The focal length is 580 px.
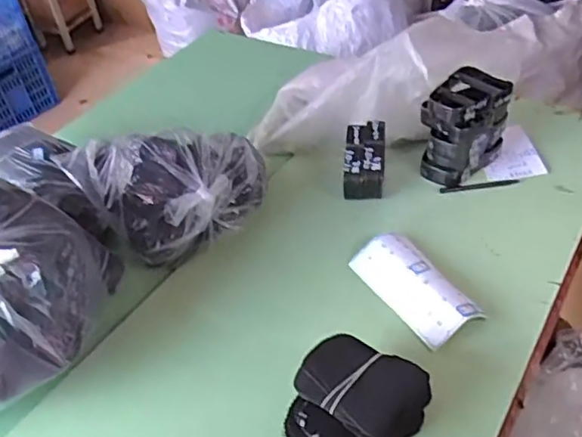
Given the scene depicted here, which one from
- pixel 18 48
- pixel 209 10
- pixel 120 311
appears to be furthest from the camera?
pixel 209 10

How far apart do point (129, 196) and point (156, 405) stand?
288mm

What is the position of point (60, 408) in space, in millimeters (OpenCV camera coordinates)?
(-301, 248, 753)

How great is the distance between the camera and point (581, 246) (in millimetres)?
888

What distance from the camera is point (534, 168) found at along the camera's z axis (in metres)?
1.02

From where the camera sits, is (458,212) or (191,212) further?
(458,212)

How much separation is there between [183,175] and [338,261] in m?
0.27

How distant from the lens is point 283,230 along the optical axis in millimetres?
953

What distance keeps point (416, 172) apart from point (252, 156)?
0.984 feet

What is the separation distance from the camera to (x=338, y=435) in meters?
0.62

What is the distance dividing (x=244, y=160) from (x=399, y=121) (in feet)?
1.01

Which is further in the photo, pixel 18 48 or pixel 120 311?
pixel 18 48

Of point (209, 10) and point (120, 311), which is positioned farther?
point (209, 10)

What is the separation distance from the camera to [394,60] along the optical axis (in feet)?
3.11

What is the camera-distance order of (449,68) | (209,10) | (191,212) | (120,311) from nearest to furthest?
(191,212) < (120,311) < (449,68) < (209,10)

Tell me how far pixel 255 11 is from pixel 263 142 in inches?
42.29

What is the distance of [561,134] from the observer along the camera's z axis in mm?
1069

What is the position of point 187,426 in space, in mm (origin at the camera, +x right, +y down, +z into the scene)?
(-130, 262, 730)

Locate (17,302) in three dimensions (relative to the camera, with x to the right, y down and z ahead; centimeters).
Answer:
(-31.6, 9.6, 66.6)

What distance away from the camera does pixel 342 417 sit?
62.8 cm

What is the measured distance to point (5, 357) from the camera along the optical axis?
0.64m

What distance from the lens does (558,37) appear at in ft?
5.69

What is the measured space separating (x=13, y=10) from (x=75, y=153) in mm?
1683
